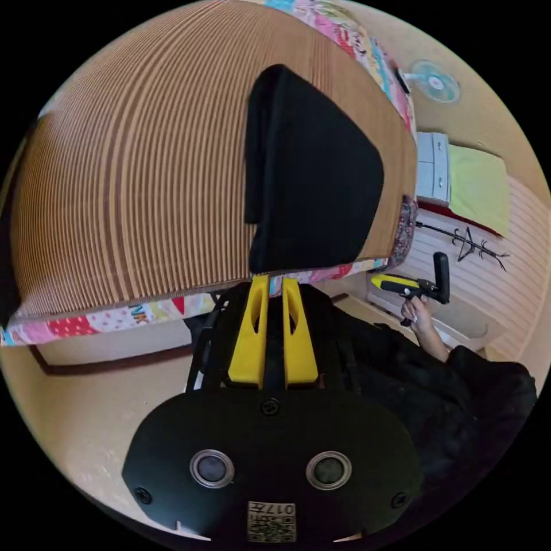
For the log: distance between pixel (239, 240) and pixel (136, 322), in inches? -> 12.2 in
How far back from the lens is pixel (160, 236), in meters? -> 0.260 m
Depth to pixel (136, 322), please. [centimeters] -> 27.5 cm
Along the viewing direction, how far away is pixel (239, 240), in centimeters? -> 35.9 cm
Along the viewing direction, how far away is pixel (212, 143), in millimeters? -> 234 mm
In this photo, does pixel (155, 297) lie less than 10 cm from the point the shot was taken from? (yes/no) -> No
